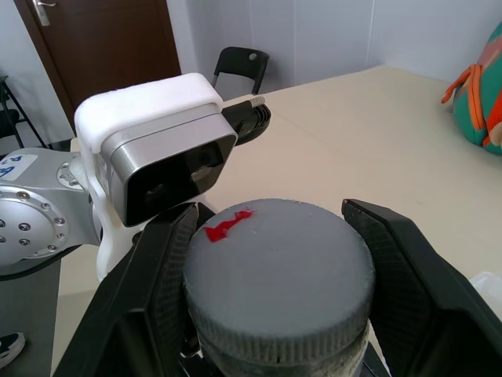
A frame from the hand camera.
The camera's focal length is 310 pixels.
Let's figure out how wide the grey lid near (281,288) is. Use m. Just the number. 0.044
